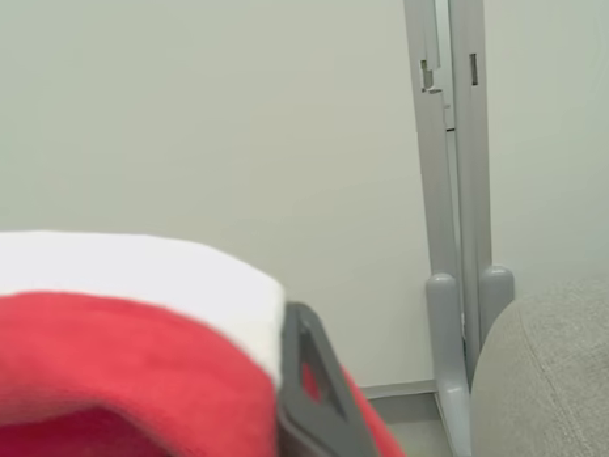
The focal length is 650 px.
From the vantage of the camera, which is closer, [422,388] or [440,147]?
[440,147]

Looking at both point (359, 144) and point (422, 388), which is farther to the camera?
point (422, 388)

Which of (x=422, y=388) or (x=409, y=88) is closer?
(x=409, y=88)

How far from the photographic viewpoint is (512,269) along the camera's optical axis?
82.7 centimetres

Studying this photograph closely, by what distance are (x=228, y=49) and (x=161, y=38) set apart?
7.8 cm

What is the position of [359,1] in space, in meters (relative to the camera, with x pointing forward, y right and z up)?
(0.730, 0.059, 0.249)

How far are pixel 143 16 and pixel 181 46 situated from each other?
0.05 metres

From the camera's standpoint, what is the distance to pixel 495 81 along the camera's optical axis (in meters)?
0.75

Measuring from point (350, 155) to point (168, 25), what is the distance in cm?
26.0

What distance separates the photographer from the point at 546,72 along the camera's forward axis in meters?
0.75

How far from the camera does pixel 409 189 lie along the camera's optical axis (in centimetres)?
79.8

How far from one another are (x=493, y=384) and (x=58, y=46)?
0.60 metres

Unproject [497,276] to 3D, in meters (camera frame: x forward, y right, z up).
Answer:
(0.819, 0.237, -0.062)

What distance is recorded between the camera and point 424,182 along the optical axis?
0.80 m

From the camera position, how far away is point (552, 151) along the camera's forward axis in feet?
2.55

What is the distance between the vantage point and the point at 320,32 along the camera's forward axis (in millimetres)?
740

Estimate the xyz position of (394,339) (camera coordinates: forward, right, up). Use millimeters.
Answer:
(865, 119, -150)

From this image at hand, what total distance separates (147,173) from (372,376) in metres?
0.41

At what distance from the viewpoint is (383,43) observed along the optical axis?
744 millimetres

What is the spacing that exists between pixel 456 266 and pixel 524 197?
116mm

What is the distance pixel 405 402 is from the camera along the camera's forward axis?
36.81 inches
